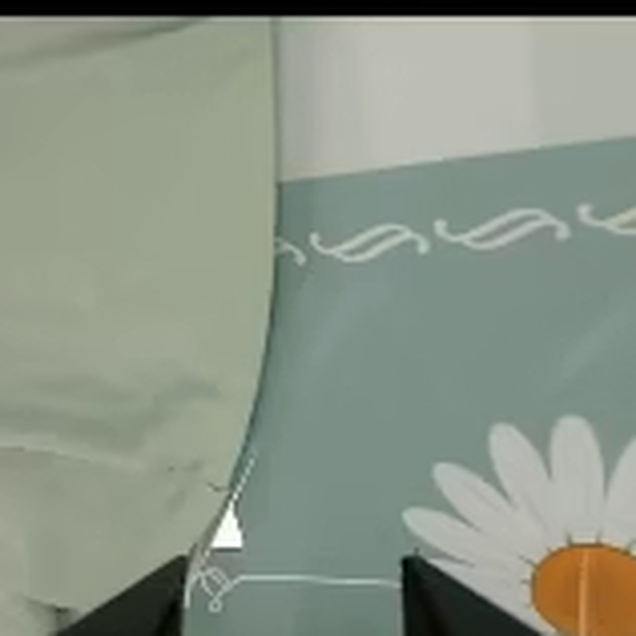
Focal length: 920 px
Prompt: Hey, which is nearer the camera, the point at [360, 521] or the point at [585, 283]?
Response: The point at [585, 283]

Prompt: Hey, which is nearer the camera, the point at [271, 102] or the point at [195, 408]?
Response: The point at [271, 102]

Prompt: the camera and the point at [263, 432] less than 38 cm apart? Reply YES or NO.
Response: YES

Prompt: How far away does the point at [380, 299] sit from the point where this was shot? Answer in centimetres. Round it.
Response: 26 cm

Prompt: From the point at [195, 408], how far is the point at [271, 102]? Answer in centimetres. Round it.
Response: 10 cm

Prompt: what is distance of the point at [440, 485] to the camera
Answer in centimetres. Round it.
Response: 28 cm

